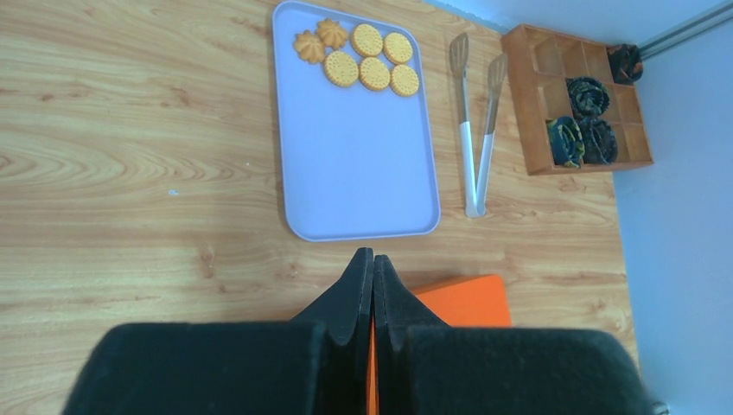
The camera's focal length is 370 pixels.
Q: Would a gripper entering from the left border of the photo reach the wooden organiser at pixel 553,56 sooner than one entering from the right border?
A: no
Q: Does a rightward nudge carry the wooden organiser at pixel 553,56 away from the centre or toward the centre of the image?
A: away from the centre
